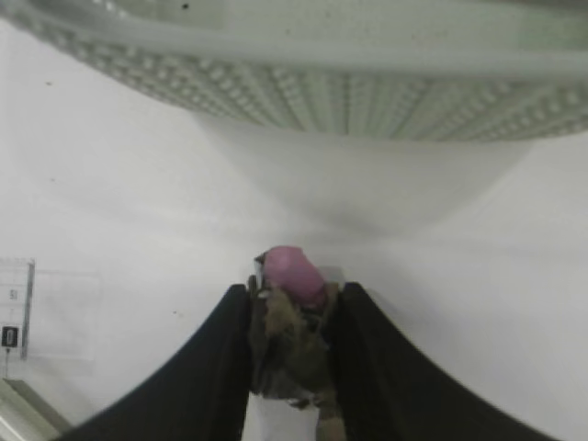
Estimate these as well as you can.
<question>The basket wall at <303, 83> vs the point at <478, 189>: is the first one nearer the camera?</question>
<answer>yep</answer>
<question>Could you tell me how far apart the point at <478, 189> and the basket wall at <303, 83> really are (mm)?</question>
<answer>roughly 77 millimetres</answer>
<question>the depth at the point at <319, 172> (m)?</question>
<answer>roughly 0.130 metres</answer>
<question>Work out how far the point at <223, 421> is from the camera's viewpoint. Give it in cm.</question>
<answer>roughly 7.7 centimetres</answer>
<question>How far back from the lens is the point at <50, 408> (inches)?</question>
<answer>roughly 5.1 inches</answer>
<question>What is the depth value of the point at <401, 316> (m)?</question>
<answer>roughly 0.123 metres</answer>
